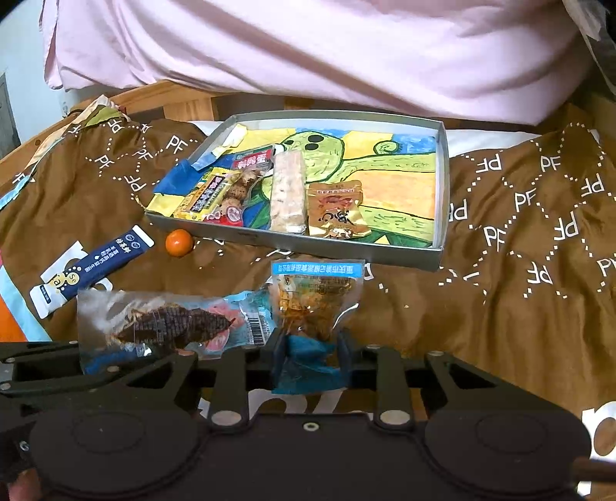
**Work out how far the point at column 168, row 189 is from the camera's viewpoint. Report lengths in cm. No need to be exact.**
Around 36 centimetres.

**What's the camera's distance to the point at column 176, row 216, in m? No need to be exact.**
I'd say 0.33 metres.

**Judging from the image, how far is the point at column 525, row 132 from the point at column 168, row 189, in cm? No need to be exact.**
Around 56 centimetres, point to point.

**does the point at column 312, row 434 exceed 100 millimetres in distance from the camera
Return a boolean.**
false

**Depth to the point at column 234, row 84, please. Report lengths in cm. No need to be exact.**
41 centimetres from the camera.

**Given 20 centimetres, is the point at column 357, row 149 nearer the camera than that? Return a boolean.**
false

